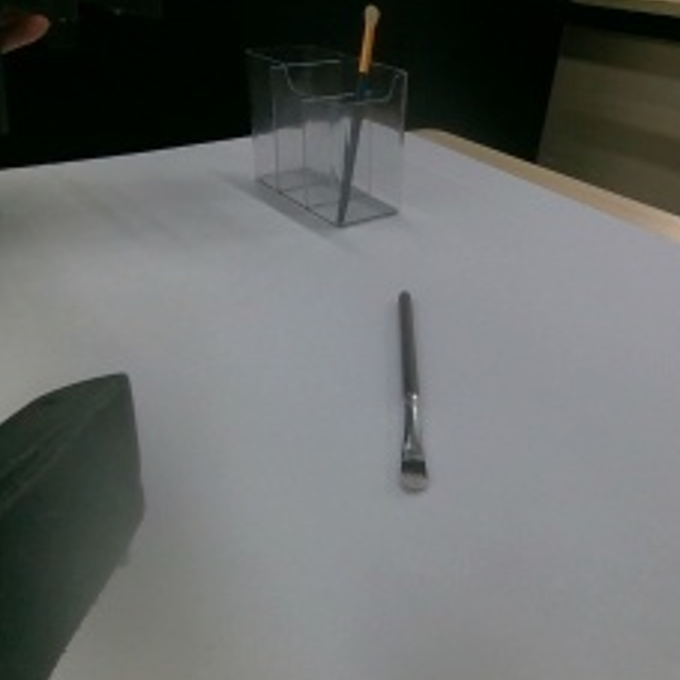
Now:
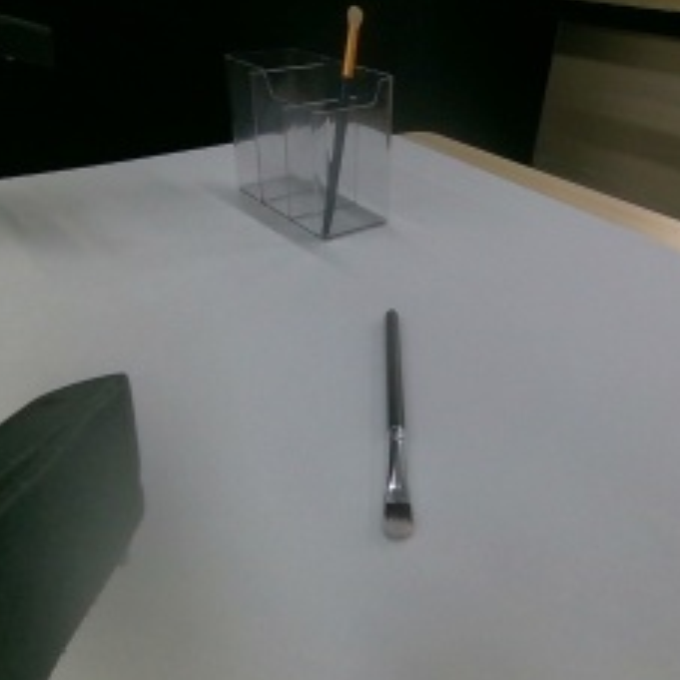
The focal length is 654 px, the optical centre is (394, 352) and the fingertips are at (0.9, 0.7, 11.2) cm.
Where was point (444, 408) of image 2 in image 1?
[455, 394]
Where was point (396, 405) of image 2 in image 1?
[411, 381]
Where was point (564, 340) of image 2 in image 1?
[569, 323]
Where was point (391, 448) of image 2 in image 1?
[406, 415]
